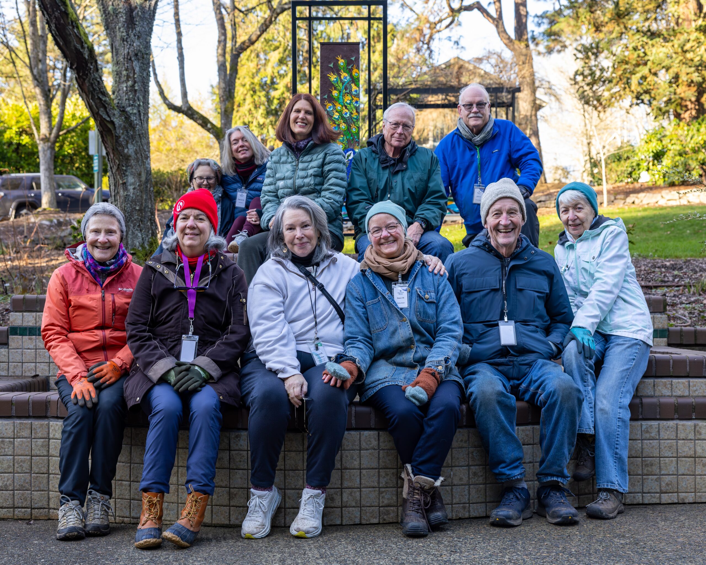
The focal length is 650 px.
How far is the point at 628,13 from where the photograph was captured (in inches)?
706

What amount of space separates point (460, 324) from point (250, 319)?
1.17 metres

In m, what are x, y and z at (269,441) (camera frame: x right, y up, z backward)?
(-0.42, -0.79, -3.28)

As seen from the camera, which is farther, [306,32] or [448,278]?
[306,32]

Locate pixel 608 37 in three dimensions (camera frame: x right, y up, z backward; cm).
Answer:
(717, 687, -1839)

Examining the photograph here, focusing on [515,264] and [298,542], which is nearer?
[298,542]

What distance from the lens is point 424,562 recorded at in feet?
9.61

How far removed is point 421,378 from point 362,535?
2.77 feet

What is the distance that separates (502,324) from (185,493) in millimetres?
1969

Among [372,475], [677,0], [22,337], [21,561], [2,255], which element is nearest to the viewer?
[21,561]

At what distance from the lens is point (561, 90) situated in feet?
86.1

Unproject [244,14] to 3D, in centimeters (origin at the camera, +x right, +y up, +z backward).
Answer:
(-306, 758, -1850)

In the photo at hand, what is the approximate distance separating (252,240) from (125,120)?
4073 millimetres

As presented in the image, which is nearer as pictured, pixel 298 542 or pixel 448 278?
pixel 298 542

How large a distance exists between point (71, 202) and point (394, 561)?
2134 cm

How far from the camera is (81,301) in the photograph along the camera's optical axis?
369cm

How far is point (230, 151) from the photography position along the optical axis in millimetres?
5551

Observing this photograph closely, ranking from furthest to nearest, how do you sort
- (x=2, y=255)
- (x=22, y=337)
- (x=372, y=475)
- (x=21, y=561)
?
(x=2, y=255) > (x=22, y=337) > (x=372, y=475) > (x=21, y=561)

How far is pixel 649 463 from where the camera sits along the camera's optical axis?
12.3 ft

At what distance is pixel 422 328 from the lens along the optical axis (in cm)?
366

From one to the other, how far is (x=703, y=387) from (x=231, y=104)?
14.9 meters

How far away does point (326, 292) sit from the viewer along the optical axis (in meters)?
3.78

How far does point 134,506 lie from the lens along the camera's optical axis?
3.51m
